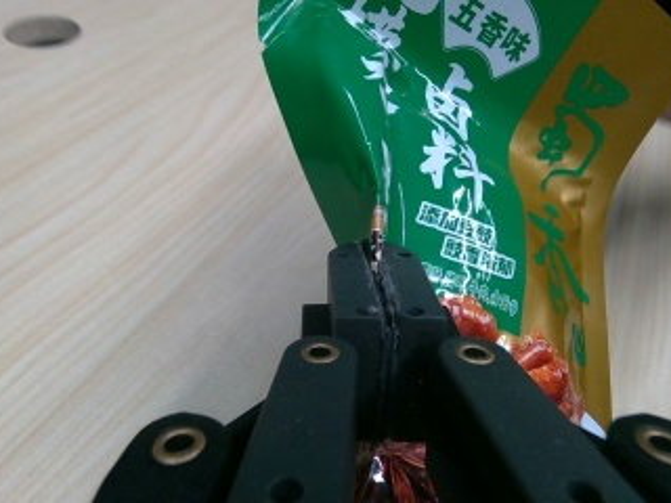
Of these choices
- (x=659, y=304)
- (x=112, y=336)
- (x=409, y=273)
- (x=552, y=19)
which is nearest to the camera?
(x=409, y=273)

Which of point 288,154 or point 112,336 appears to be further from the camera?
point 288,154

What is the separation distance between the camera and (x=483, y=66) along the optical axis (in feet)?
0.502

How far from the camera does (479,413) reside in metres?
0.059

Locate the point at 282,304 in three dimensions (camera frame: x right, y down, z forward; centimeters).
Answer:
(-2.4, 2.4, 20.8)

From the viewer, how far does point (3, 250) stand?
0.207 m

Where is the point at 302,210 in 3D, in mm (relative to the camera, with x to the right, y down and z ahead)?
(-18, -22, 248)

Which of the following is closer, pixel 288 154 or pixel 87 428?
pixel 87 428

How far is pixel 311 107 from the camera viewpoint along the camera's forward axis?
0.122 metres

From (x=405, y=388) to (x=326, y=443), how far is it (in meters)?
0.032

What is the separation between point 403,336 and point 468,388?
0.058ft

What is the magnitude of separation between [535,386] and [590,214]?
0.438 feet

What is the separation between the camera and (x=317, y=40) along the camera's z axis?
116 millimetres

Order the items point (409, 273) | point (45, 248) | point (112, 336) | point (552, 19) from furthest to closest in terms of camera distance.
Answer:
point (45, 248) → point (112, 336) → point (552, 19) → point (409, 273)

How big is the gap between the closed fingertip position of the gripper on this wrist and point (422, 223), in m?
0.028

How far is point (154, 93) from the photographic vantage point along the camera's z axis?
29.6 centimetres

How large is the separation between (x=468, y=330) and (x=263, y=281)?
11.7 cm

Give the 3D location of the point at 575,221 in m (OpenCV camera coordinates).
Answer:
(0.090, -0.011, 0.170)

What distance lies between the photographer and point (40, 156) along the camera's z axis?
24.8cm

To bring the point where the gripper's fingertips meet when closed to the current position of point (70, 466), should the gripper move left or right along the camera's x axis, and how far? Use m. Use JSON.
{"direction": "left", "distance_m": 0.100}

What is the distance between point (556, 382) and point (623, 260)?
17.2 cm

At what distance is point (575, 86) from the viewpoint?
161mm

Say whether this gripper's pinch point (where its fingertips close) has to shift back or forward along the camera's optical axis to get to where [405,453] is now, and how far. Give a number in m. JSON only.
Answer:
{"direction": "back", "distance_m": 0.026}

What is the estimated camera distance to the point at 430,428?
0.257ft

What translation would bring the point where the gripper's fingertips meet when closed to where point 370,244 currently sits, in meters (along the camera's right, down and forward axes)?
(0.001, -0.009, 0.002)

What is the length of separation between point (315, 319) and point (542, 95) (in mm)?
125

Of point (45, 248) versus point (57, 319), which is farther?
point (45, 248)
